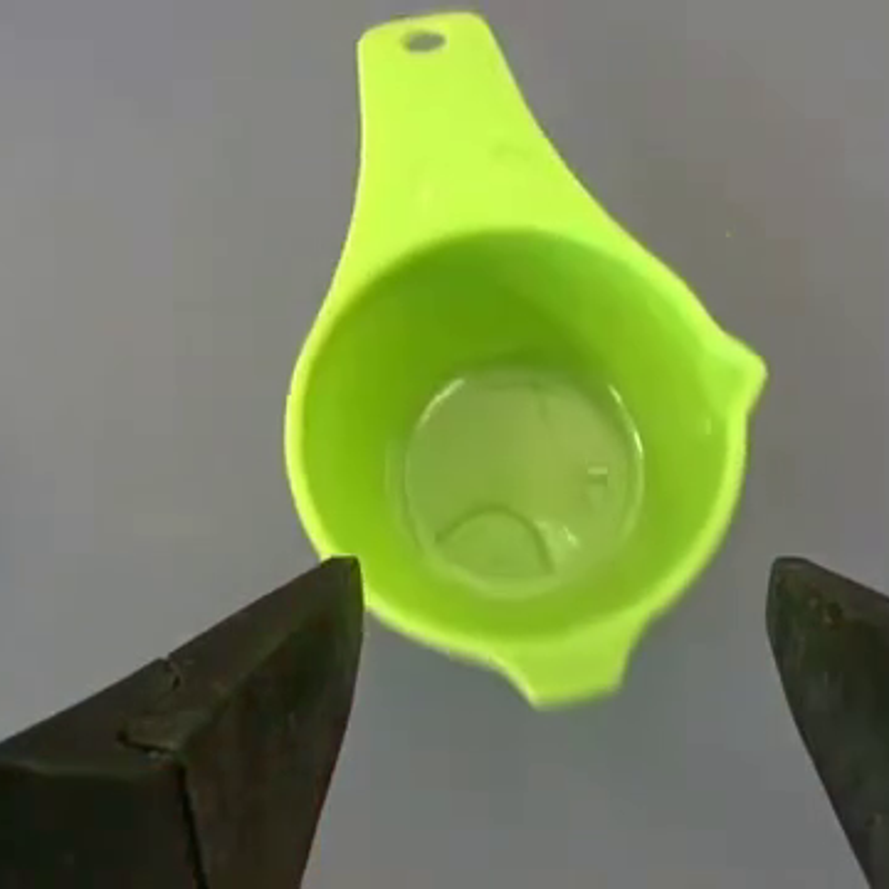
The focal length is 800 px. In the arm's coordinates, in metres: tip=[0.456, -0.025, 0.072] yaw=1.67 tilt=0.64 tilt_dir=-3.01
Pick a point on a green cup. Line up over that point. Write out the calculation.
Green cup: at (519, 406)
Spot straight below the gripper: (559, 612)
Offset right in the image ≈ -0.006 m
Offset up in the image ≈ 0.049 m
Image right, in the arm's axes = (cos(yaw), sin(yaw)) = (cos(1.67), sin(1.67)) = (-0.099, 0.995)
Image up, in the arm's axes = (-sin(yaw), cos(yaw)) = (-0.995, -0.099)
Move = offset right · image right + offset up · image up = -0.006 · (-0.099, 0.995) + 0.049 · (-0.995, -0.099) = (-0.048, -0.011) m
New position = tip + move = (0.456, -0.025) + (-0.048, -0.011) = (0.408, -0.036) m
Distance to move = √((-0.048)² + (-0.011)²) = 0.049 m
Lined up before the move (within 0.02 m)? 0.049 ≥ 0.02, so no
